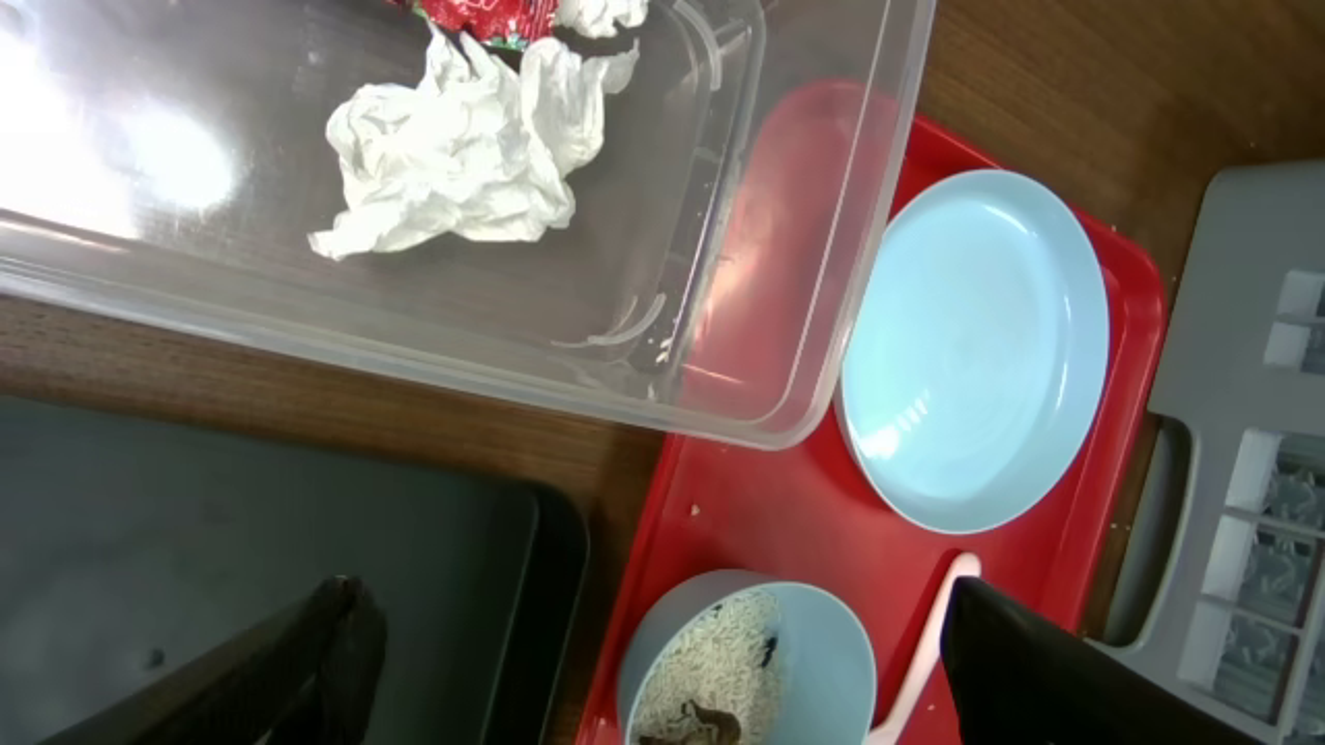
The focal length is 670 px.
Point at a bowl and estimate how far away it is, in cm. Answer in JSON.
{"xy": [978, 350], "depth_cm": 36.3}
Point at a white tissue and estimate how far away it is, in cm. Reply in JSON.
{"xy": [462, 147], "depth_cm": 21.5}
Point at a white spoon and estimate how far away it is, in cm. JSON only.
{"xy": [903, 706], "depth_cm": 36.9}
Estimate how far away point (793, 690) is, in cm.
32.7
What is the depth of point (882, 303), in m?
0.336
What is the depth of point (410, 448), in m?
0.256
